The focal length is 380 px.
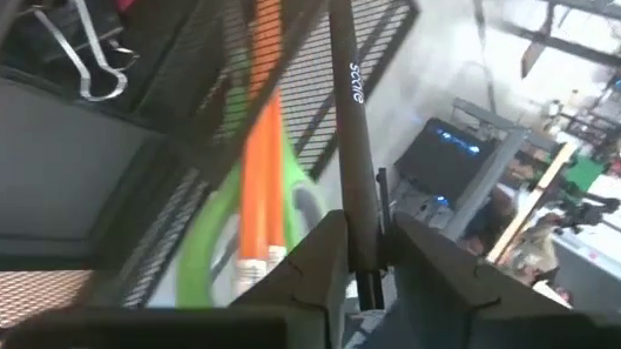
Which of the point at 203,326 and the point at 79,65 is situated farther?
the point at 79,65

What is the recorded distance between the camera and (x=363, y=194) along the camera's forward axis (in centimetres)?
10.8

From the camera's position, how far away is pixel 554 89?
3.322m

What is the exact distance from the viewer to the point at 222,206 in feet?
0.403

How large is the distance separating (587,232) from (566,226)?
0.659 m

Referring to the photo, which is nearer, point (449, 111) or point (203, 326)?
point (203, 326)

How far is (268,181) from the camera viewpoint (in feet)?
0.422

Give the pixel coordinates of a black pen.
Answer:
(351, 109)

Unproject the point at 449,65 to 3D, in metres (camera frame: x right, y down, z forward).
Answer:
(0.910, -0.717, 2.459)

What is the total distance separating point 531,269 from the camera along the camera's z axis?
8.367ft

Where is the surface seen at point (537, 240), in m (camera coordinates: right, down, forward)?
(1.568, 0.454, 2.585)

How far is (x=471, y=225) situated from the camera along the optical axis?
2.579m

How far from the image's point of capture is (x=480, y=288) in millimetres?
63

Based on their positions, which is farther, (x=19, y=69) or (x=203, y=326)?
(x=19, y=69)

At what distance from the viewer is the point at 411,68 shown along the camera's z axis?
214.4cm

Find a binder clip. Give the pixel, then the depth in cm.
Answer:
(88, 59), 15.6 cm

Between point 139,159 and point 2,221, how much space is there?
0.066 m

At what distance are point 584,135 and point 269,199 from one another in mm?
3998

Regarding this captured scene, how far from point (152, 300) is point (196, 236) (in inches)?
5.54
